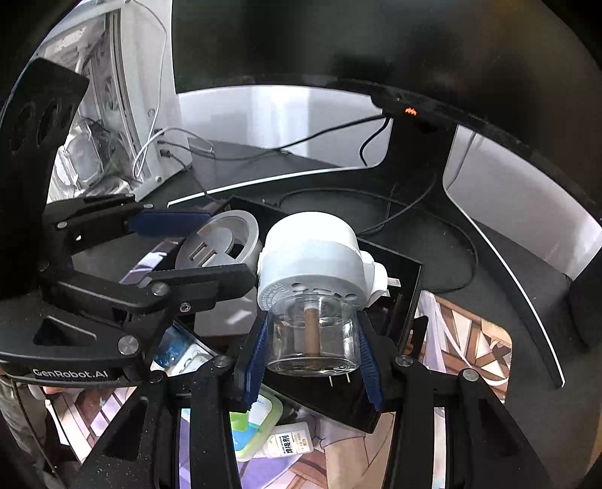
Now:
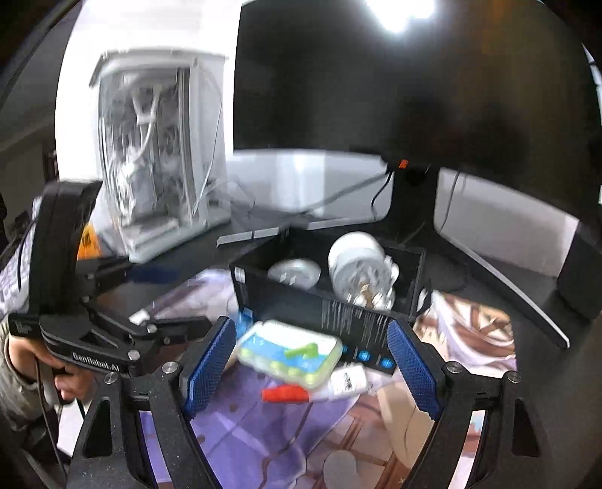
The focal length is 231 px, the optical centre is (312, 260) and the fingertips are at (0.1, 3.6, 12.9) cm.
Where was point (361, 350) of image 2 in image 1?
[307, 406]
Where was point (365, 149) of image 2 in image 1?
[355, 89]
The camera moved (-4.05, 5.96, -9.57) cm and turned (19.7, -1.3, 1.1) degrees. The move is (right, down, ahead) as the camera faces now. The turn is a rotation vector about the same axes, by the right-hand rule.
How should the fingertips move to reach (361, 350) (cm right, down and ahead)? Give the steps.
In image 1: (307, 406)
Lens distortion: too large to triangulate
Depth ≈ 18.3 cm
Right of the camera ≈ 4.1 cm
Down from the camera ≈ 7.6 cm
From the fingertips = (right, down, depth) - fingertips = (4.1, 7.6, 18.3) - (0.1, 3.6, 12.9) = (4.0, 4.0, 5.4) cm
If I closed now, would that point be between the fingertips? no
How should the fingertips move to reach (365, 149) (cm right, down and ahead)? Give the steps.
In image 1: (355, 89)
Lens distortion: too large to triangulate
Depth ≈ 26.9 cm
Right of the camera ≈ 6.9 cm
Down from the camera ≈ -14.5 cm
From the fingertips = (right, down, depth) - fingertips = (6.9, -14.5, 26.9) - (0.1, 3.6, 12.9) = (6.8, -18.1, 14.0) cm
If I closed now, would that point be between the fingertips? no
